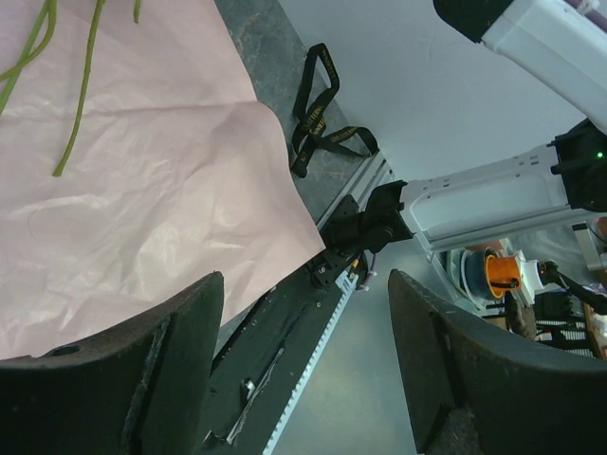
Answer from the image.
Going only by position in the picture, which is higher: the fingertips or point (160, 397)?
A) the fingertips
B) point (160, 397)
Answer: A
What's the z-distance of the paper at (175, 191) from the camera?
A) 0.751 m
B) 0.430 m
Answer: B
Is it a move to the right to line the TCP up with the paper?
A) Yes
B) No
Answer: B
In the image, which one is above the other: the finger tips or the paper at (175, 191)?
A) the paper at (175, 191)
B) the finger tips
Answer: A
